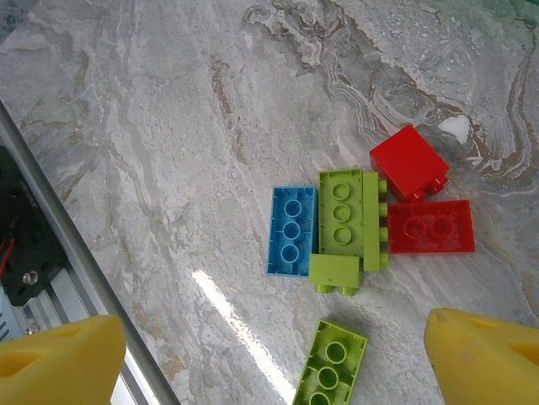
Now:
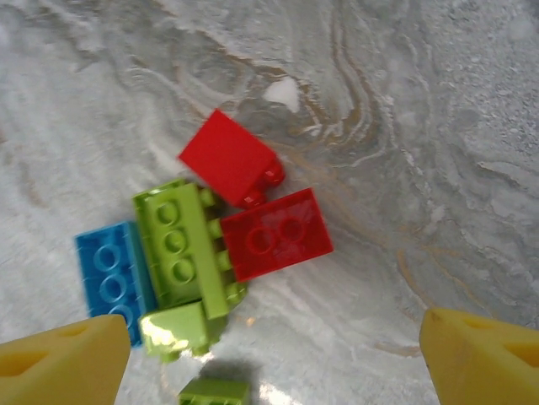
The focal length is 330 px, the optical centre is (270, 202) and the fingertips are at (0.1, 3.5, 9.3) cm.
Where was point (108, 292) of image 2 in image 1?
[286, 232]
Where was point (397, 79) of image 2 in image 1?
out of view
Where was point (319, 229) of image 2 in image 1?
[467, 233]
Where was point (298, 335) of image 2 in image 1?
[418, 313]
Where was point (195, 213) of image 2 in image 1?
[375, 193]
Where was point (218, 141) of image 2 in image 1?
[405, 147]
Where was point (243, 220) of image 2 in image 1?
[405, 210]
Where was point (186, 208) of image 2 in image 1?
[359, 190]
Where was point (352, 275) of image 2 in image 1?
[478, 281]
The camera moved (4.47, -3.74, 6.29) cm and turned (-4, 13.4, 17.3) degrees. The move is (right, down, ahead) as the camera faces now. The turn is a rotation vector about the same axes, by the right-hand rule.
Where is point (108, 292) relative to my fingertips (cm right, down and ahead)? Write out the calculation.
Same point in image 1: (286, 232)
Lens distortion: small
Corrected for the turn = (286, 232) rotated by (4, -13.4, -17.3) degrees = (214, 215)
Parallax in x = 214 - 108 = 106 px
Pixels from centre = 214 - 270 = -56 px
Depth = (focal length * move right - pixels from centre * move ahead) / parallax = (330 * 4.47 - (-56) * 6.29) / 106 = (1475.1 - (-352.24)) / 106 = 1827.34 / 106 = 17.2 cm
Right of the camera = (x - centre x) * depth / focal length = (108 - 270) * 17.2 / 330 = -8.4 cm
Down from the camera = (y - centre y) * depth / focal length = (292 - 202) * 17.2 / 330 = 4.7 cm
From the fingertips = (right, down, depth) - fingertips = (-8.4, 4.7, 17.2) - (0.1, 3.5, 9.3) = (-8.5, 1.2, 7.9) cm
Is that point where the fingertips would close? no
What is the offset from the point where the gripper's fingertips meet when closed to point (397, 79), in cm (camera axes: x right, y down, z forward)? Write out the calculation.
Same point in image 1: out of view, so can't triangulate
Depth ≈ 17.7 cm
Right of the camera = (x - centre x) * depth / focal length = (397 - 270) * 17.7 / 330 = 6.8 cm
Down from the camera = (y - centre y) * depth / focal length = (79 - 202) * 17.7 / 330 = -6.6 cm
From the fingertips = (right, down, depth) - fingertips = (6.8, -6.6, 17.7) - (0.1, 3.5, 9.3) = (6.7, -10.1, 8.4) cm
Is that point where the fingertips would close? no
